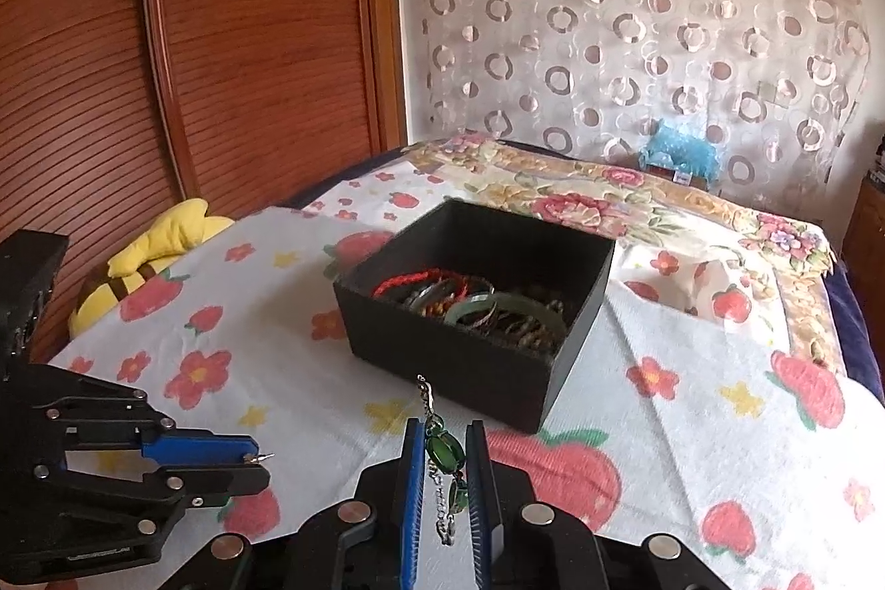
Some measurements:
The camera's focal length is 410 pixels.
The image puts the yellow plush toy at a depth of 0.548 m.
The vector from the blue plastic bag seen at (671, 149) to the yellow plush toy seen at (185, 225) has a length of 1.895 m.
